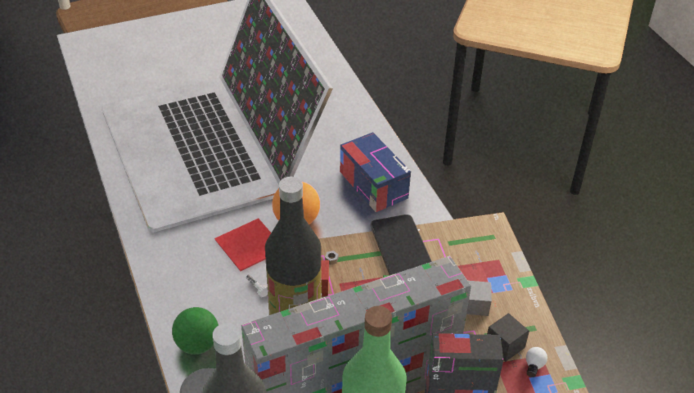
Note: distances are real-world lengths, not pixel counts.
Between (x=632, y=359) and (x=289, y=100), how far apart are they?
119.3 centimetres

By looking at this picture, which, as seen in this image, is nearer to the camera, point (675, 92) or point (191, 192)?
point (191, 192)

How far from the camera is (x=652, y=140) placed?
2865 mm

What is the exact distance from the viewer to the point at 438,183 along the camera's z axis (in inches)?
106.58

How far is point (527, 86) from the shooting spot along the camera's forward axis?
10.015 ft

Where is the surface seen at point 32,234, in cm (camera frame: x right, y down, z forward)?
(-85.8, 10.4, 253.2)

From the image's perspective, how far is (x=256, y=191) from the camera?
5.188ft

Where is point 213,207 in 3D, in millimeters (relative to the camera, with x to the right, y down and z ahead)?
(-224, 18, 1552)

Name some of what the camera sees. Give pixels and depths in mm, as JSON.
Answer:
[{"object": "ball", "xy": [194, 330], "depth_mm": 1306}, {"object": "bolt", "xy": [258, 286], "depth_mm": 1429}]

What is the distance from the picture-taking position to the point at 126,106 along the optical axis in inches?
68.54

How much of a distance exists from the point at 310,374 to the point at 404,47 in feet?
7.148

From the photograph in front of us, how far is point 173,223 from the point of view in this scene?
1.528m

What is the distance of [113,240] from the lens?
2.522m

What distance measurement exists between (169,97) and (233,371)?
0.855 meters

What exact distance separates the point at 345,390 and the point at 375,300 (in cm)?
12.7

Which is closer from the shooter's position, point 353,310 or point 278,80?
point 353,310

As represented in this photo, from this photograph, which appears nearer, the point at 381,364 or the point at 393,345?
the point at 381,364

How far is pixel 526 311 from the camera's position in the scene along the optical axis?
55.83 inches
